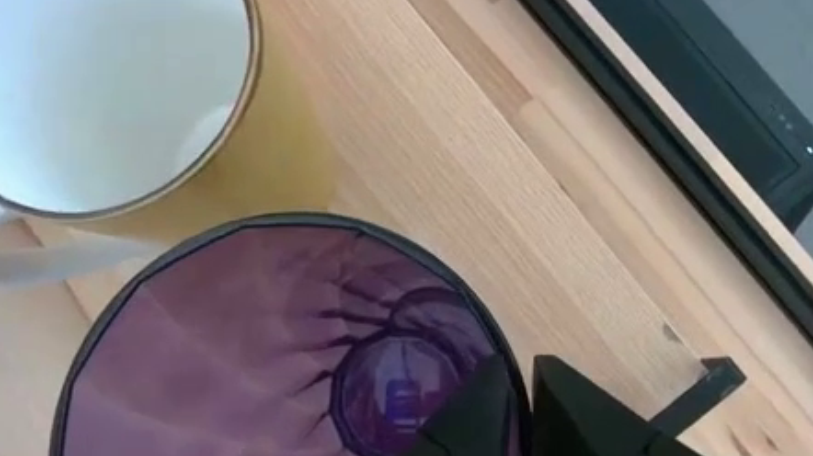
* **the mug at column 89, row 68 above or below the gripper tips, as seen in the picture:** above
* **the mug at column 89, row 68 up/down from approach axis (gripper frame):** up by 5.2 centimetres
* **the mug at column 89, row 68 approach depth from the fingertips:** 8.0 centimetres
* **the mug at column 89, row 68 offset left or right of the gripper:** left by 11.8 centimetres
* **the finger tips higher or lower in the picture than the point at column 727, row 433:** higher
